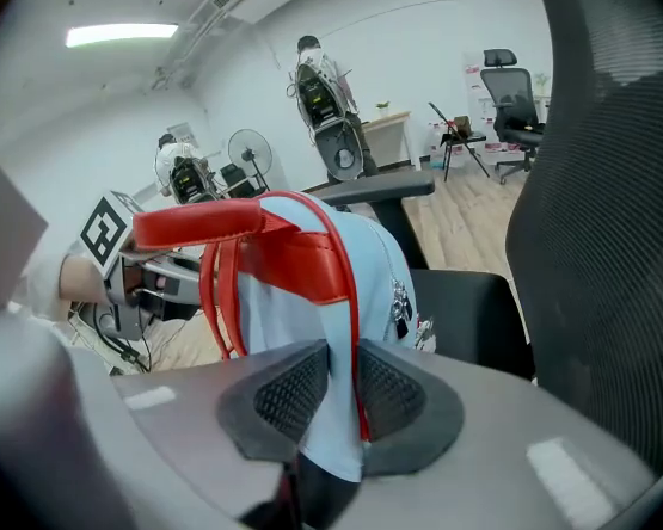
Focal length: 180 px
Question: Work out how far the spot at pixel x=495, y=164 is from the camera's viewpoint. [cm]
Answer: ~143.3 centimetres

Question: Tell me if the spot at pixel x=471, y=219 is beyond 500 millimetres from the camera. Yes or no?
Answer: yes

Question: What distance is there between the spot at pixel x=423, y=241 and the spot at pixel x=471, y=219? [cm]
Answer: ~41.8 centimetres

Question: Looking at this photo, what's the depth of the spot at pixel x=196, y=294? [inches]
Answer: ~6.9 inches

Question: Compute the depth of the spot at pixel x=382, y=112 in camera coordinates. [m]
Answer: ~1.475 metres

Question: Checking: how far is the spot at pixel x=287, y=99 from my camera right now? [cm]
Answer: ~216.0 centimetres

